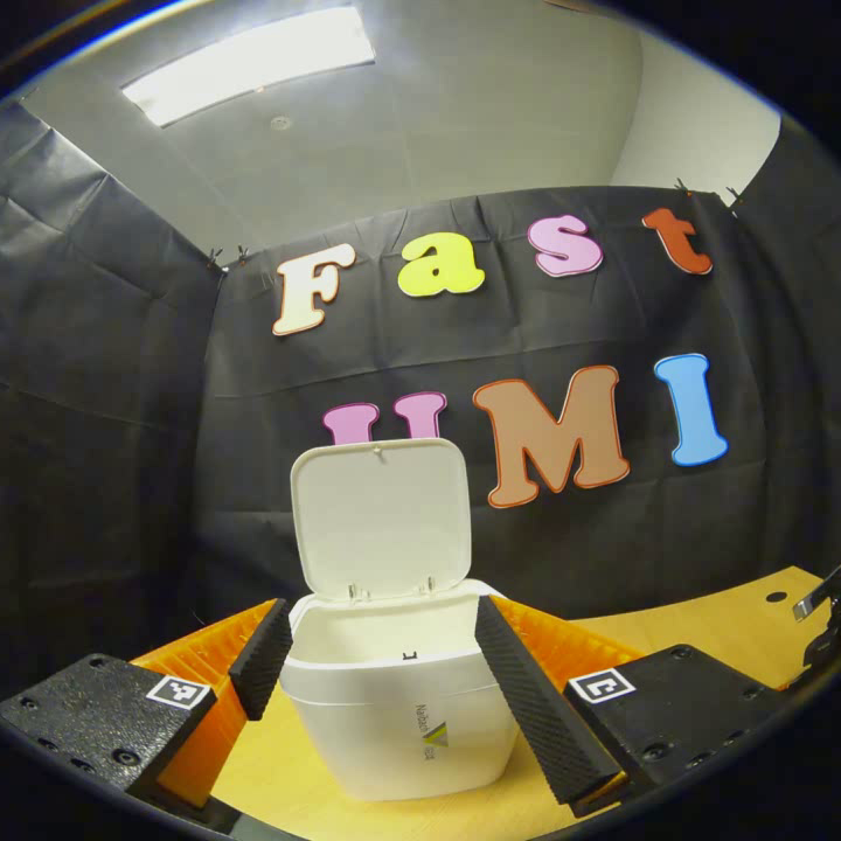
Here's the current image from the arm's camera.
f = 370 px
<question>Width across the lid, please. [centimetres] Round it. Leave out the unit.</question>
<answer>19</answer>
